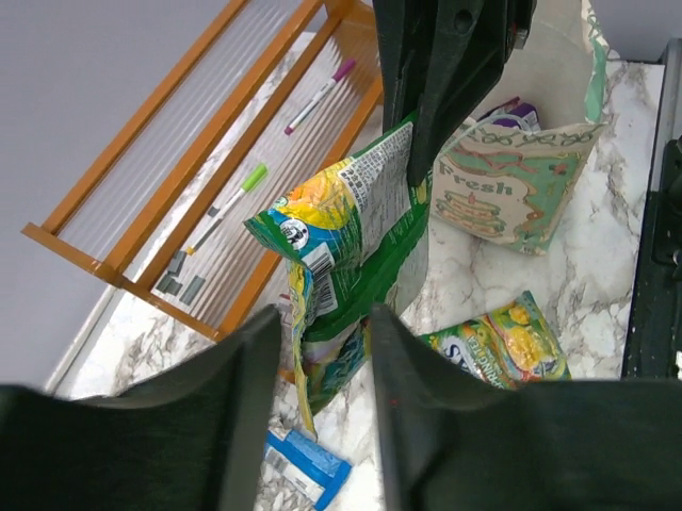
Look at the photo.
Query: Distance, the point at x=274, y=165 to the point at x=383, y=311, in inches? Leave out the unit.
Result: 16.6
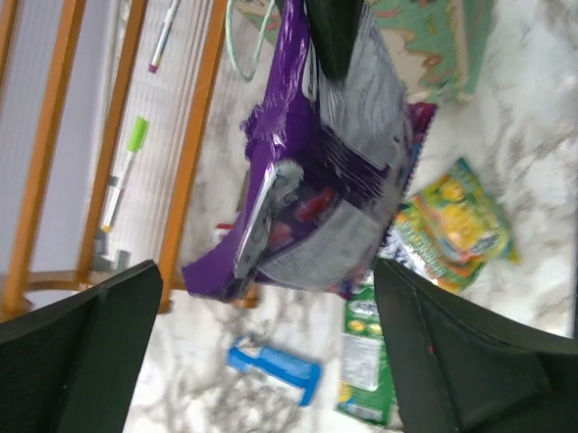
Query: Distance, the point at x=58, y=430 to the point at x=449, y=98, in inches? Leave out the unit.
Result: 18.0
